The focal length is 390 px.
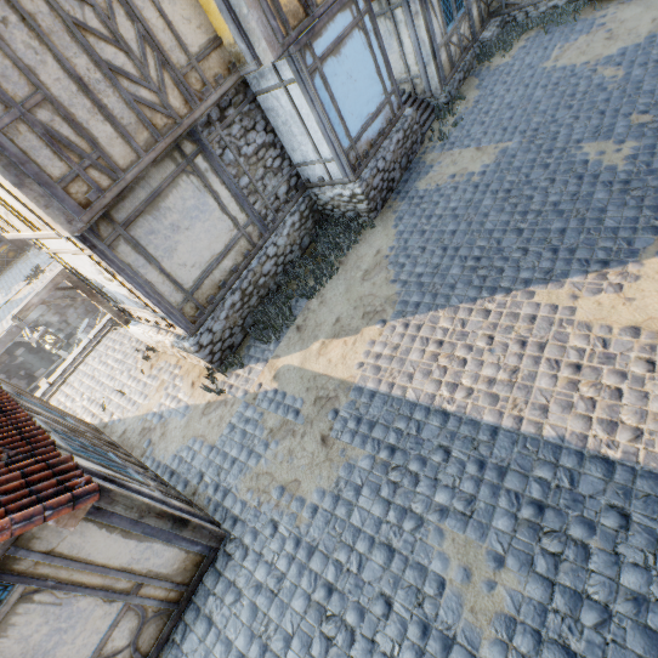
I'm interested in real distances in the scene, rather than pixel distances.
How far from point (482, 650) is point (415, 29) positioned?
43.1 feet

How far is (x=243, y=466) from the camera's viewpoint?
271 inches

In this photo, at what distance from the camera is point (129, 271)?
7132 millimetres

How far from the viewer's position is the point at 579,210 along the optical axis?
701 centimetres

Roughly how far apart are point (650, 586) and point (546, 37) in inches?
554

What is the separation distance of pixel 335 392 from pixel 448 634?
3.70m

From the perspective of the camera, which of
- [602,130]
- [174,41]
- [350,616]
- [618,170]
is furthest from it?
[602,130]

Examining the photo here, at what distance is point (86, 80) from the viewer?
18.9 feet

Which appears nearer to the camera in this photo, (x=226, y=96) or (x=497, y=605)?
(x=497, y=605)

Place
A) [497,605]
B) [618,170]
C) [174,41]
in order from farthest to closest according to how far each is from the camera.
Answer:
[618,170] → [174,41] → [497,605]

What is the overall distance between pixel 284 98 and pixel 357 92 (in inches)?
70.1

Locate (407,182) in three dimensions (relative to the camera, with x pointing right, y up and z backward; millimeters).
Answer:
(2042, 3815, -10136)

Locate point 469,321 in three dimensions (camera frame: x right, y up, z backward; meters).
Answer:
(2.39, 0.13, -6.63)

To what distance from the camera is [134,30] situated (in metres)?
6.14

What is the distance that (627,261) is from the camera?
19.6ft

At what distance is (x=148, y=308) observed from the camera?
27.3 feet

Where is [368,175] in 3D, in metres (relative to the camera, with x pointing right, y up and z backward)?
(0.95, 3.68, -9.33)

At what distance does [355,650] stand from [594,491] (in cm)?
332

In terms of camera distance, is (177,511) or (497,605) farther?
(177,511)

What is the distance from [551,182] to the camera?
25.5 ft

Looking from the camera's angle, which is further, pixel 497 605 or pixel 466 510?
pixel 466 510

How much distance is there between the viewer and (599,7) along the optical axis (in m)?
11.2

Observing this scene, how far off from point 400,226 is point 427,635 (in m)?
7.57
